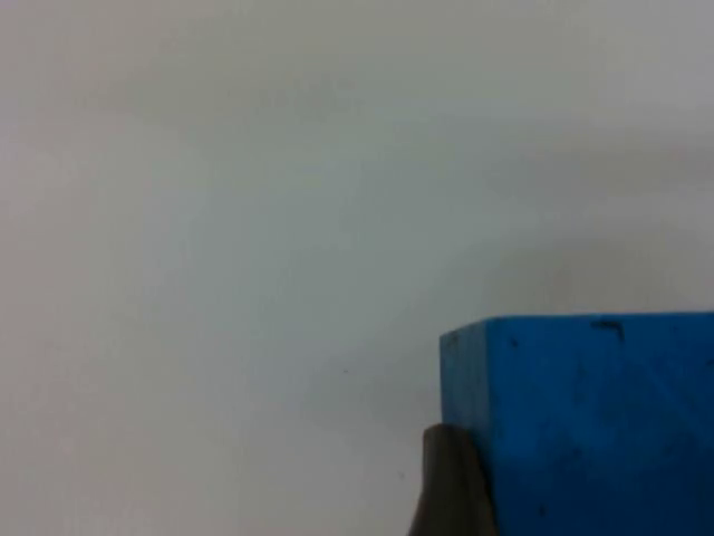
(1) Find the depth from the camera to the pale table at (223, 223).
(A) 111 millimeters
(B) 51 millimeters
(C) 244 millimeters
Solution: C
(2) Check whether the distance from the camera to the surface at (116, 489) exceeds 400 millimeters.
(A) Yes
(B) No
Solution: B
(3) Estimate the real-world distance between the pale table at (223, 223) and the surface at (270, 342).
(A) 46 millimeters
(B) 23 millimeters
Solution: A
